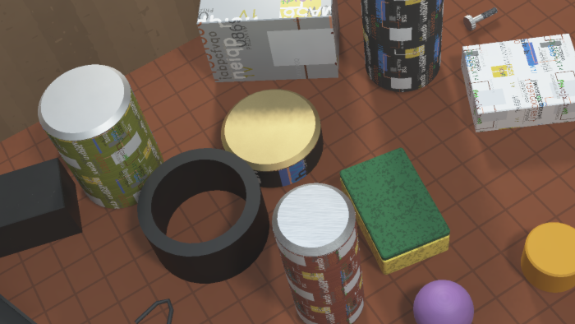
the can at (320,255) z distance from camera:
484 mm
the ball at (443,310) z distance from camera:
548 mm
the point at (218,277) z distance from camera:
621 mm
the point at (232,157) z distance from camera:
634 mm
